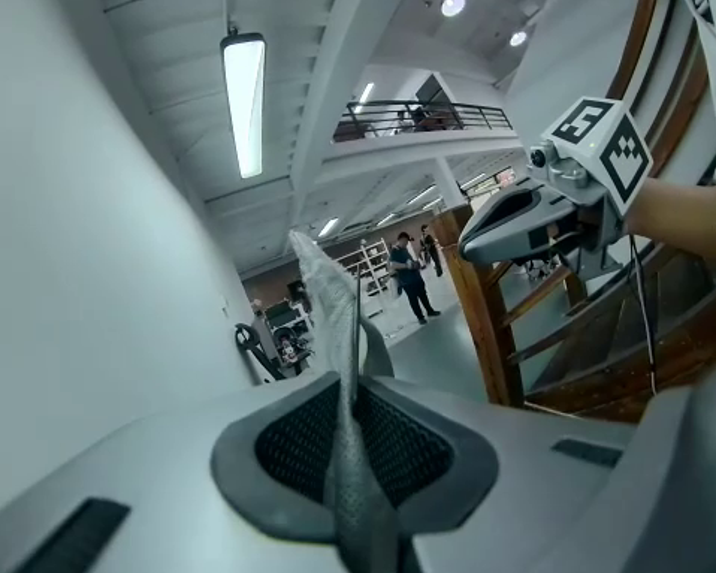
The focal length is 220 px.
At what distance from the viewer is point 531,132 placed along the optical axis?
1.453 m

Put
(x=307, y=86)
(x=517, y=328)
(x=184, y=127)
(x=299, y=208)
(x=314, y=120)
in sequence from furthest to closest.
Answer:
(x=299, y=208) → (x=517, y=328) → (x=314, y=120) → (x=307, y=86) → (x=184, y=127)

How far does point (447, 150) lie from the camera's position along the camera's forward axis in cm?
350.1

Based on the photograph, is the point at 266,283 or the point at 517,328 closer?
the point at 517,328

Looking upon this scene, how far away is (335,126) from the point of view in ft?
5.473

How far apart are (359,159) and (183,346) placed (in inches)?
116.30

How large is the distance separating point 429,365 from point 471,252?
2304 millimetres

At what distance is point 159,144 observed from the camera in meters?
0.964

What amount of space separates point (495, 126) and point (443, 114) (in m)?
1.668

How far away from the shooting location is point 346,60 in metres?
1.003

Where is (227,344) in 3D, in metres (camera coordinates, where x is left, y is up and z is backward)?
(0.781, -0.365, -1.234)

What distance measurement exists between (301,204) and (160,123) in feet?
7.607

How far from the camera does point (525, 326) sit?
2.133m

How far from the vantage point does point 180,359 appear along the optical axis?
0.603 metres

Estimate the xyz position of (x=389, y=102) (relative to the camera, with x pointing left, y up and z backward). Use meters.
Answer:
(-0.601, 3.291, -3.296)

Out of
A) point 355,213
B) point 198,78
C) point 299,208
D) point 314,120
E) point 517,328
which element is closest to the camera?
point 198,78

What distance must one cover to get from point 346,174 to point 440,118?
2.888m

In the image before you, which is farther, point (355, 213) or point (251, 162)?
point (355, 213)

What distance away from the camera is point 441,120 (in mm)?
3831

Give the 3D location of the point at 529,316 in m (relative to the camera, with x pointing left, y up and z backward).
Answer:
(-1.983, -0.376, -2.272)

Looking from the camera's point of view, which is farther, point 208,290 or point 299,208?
point 299,208

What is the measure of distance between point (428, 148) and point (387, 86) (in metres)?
2.315

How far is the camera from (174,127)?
1.048m
